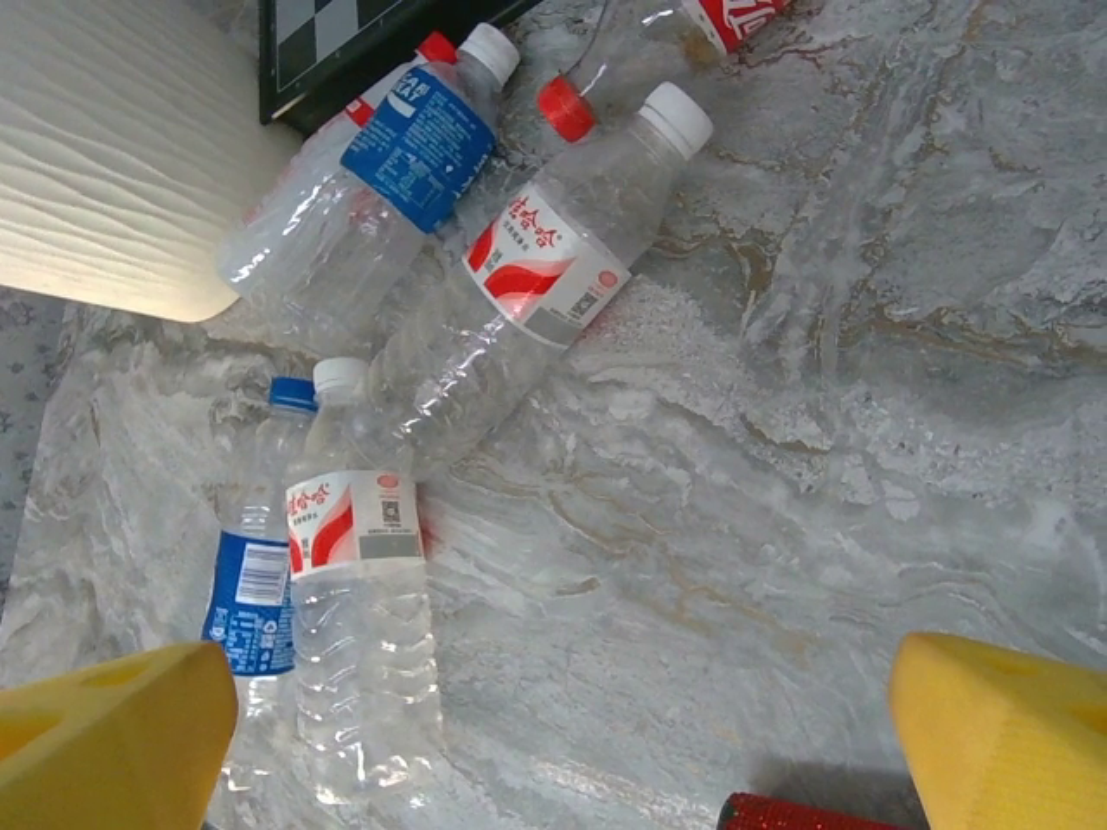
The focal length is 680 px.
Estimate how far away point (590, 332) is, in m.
0.347
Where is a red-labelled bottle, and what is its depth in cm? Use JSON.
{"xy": [647, 42], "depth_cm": 35.7}
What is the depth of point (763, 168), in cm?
31.1
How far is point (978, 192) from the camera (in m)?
0.262
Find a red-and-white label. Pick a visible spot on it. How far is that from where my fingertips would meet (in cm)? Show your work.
Where the fingertips would meet: at (563, 671), depth ≈ 9.3 cm
Red-and-white label: at (550, 277), depth ≈ 29.5 cm
Ahead = object depth − fingertip depth = 29.5 − 9.3 = 20.2 cm
Right of the fingertips ≈ -0.3 cm
Down from the fingertips ≈ -9.6 cm
Straight-line distance = √(ahead² + right² + down²) = √(20.2² + (-0.3)² + (-9.6)²) = 22.4 cm
